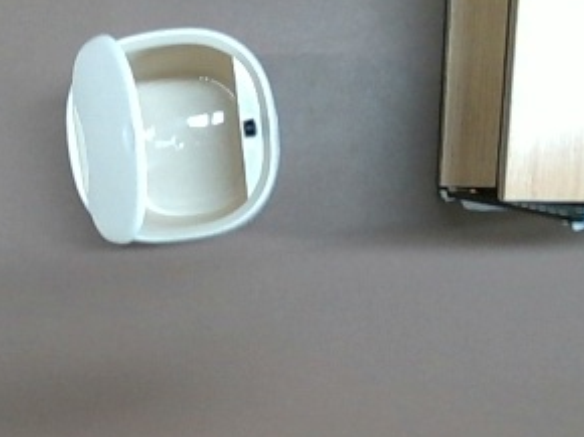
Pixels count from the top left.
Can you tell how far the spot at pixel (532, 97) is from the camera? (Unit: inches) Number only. 18.6
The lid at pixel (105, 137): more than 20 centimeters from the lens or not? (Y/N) Y.
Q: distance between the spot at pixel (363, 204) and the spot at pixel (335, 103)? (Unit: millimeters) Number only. 82
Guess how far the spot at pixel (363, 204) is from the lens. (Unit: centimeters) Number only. 63.3
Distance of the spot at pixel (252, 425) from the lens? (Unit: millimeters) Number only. 645
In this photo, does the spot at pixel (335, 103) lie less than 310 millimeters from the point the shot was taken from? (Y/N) N.
